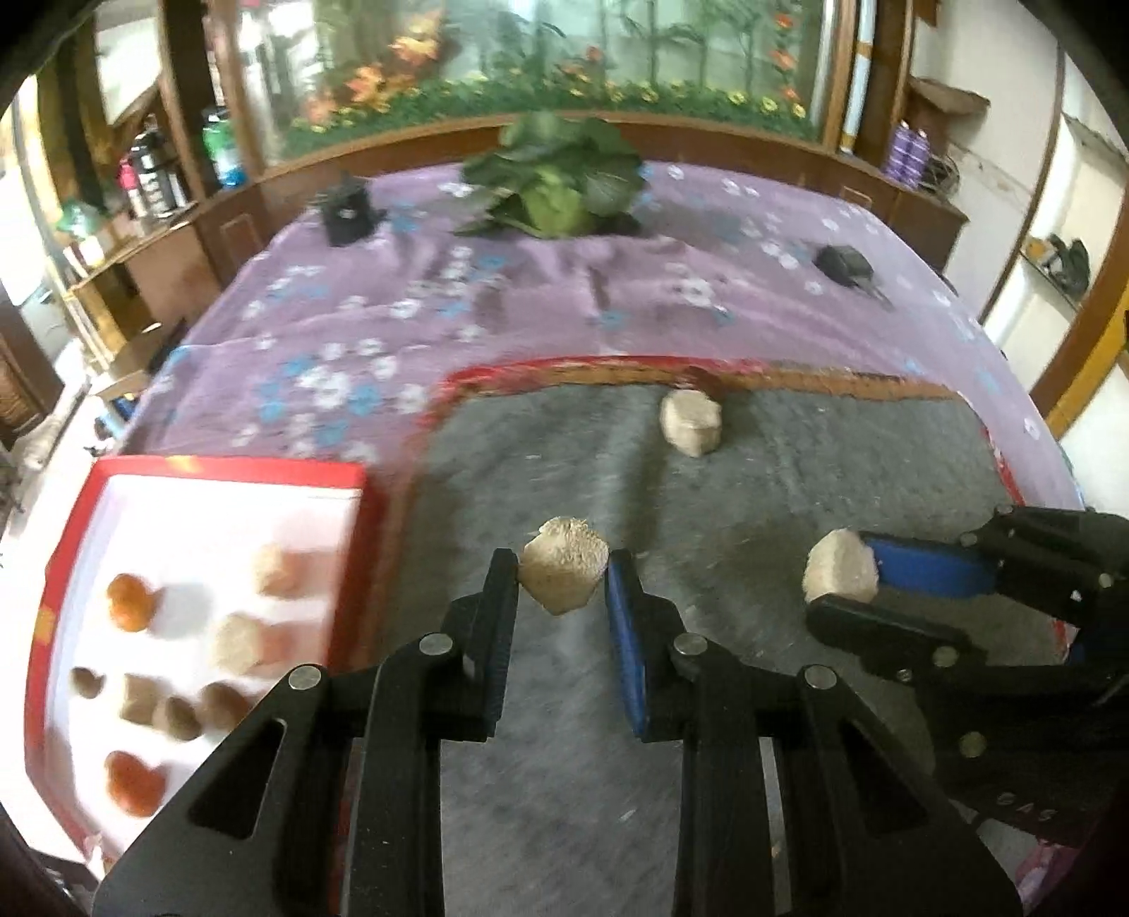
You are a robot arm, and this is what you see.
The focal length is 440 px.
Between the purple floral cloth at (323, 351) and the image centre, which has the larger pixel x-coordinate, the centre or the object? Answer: The centre
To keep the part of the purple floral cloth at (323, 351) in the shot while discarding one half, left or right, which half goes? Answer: Right
